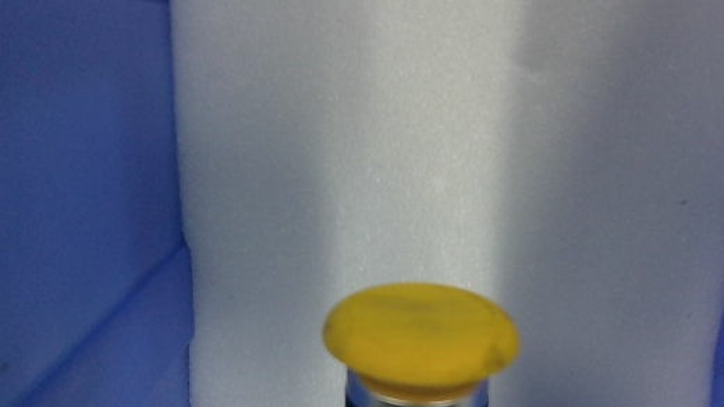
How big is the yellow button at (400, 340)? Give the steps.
Actual size ~ 4.4 cm
Endpoints: (325, 340), (518, 340)
Size in the image = 518 - 325 = 193 px
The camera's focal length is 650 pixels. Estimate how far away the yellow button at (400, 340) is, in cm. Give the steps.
Distance = focal length * actual size / size in the image = 650 * 4.4 / 193 = 14.8 cm
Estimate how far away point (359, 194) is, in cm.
20.1
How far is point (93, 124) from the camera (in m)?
0.15
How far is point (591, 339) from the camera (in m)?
0.21
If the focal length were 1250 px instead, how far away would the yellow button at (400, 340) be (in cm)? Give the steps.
Distance = focal length * actual size / size in the image = 1250 * 4.4 / 193 = 28.5 cm
